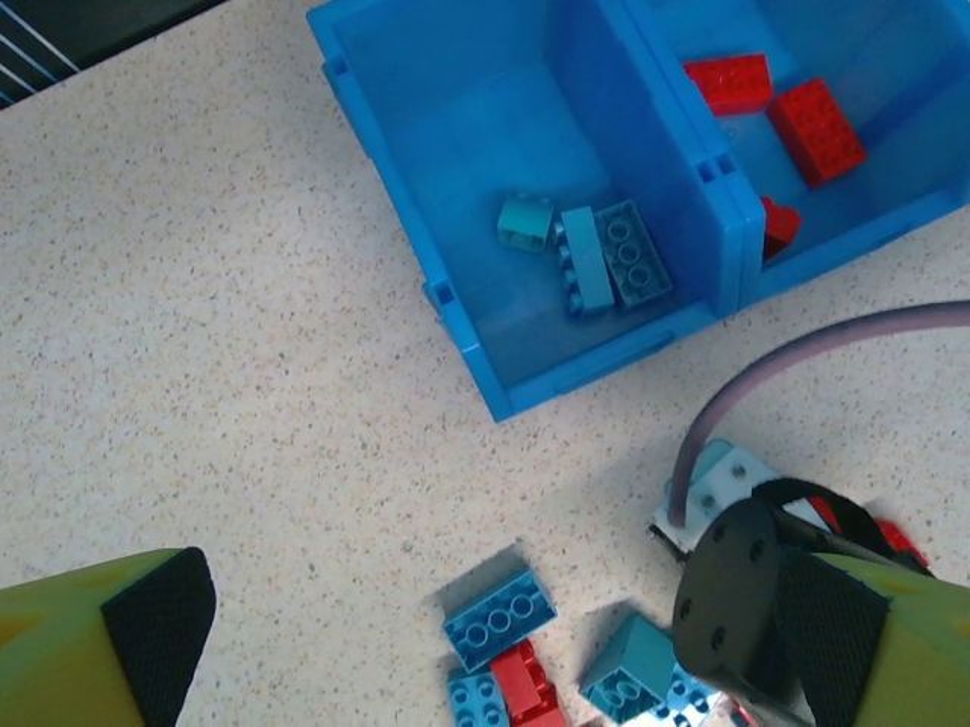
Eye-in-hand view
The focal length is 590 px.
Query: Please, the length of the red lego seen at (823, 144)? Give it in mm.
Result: 64 millimeters.
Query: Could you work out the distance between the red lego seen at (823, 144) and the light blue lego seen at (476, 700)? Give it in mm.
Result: 410 millimeters.
